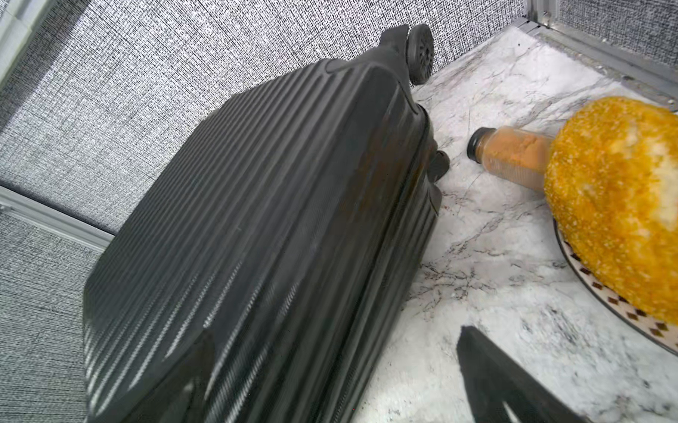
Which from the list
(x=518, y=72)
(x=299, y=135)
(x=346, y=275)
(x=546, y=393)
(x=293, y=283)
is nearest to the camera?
(x=546, y=393)

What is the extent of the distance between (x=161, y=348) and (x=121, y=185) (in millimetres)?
708

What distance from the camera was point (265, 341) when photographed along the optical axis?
0.130 m

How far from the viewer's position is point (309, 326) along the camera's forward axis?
142mm

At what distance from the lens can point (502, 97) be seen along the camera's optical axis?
1.237ft

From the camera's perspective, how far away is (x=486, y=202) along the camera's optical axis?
31.1cm

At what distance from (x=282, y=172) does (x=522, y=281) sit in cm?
25.2

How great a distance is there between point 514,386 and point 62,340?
964 millimetres

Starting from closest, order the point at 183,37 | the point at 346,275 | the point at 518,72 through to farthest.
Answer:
the point at 346,275
the point at 518,72
the point at 183,37

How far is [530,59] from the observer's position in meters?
0.384

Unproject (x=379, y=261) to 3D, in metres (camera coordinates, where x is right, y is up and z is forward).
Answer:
(0.029, -0.033, 0.184)

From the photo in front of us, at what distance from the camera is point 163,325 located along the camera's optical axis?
16.3 centimetres

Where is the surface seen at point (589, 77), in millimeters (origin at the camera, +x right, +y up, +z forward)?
(324, 161, 319)

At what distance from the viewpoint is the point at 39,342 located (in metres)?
0.602

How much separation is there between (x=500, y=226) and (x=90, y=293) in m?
0.460

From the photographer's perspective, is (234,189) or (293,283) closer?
(293,283)

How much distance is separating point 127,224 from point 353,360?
32.5cm

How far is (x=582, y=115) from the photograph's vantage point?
21.8 centimetres

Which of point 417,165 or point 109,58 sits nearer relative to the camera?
point 417,165

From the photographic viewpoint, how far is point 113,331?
20.0 cm

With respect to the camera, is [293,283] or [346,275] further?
[346,275]

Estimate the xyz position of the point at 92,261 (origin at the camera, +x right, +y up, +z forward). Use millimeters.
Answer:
(-727, -137, 738)

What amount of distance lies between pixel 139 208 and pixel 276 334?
31.3 centimetres
